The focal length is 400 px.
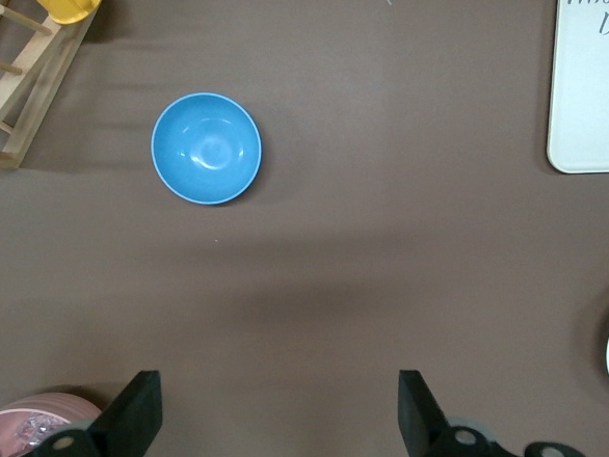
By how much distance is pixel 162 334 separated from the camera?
23.29 inches

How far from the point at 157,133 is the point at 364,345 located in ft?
1.342

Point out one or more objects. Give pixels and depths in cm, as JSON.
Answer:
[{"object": "pink bowl", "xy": [28, 421], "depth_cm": 59.5}, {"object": "bear tray", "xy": [594, 77], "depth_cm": 53.1}]

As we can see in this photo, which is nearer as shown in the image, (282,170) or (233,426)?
(282,170)

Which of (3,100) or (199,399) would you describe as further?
(199,399)

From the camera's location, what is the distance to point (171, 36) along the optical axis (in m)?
0.520

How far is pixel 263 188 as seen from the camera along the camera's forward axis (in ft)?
1.820

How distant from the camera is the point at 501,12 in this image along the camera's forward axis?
51.7cm

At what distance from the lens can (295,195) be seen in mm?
556

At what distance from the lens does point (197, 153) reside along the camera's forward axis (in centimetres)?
53.7

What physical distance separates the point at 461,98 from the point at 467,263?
0.751 feet

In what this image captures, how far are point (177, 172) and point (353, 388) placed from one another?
0.405 m

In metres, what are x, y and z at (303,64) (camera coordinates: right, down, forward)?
(-0.001, -0.215, 0.527)

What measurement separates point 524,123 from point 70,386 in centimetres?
76.0

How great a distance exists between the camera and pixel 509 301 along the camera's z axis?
1.916 feet

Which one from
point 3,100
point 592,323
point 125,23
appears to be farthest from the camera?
point 592,323

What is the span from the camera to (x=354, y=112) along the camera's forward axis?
1.764 ft

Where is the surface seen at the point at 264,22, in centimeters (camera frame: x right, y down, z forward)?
(-5.2, -26.7, 51.7)
